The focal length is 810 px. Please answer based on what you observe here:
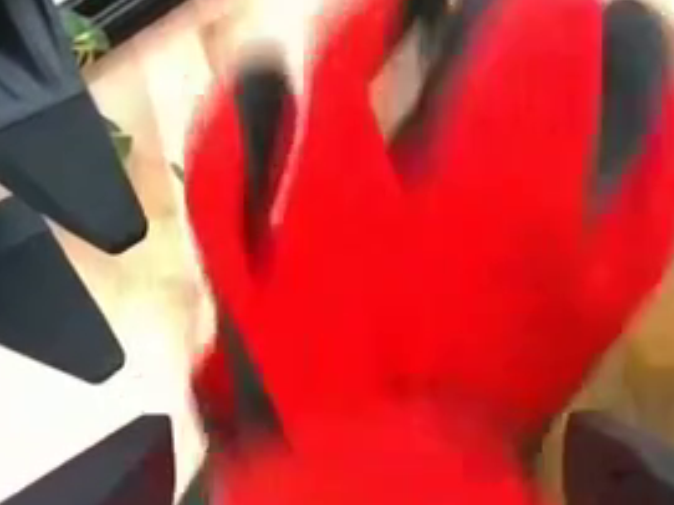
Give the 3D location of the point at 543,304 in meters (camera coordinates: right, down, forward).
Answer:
(0.027, 0.007, 0.108)

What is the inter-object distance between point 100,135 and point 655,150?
4.53 inches

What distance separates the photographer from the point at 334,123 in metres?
0.106

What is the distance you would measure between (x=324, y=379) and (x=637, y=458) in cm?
3.8

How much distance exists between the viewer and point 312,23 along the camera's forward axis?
20.25 inches

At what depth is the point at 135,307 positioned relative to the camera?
0.434 meters

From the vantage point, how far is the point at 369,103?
0.352ft

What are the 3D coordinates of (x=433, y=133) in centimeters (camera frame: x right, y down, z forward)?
(1.2, -1.5, 10.7)

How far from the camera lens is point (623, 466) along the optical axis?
0.089 metres

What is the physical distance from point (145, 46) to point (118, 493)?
54.9cm

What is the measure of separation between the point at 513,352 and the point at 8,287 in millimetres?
152

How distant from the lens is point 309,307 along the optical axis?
10.5 centimetres

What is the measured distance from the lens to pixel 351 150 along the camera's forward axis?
0.347 feet

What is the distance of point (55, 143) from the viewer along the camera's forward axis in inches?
6.69

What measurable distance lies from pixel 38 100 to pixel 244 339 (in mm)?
97

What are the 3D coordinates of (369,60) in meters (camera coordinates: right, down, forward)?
(0.004, -0.025, 0.109)

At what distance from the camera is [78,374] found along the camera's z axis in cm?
20.1
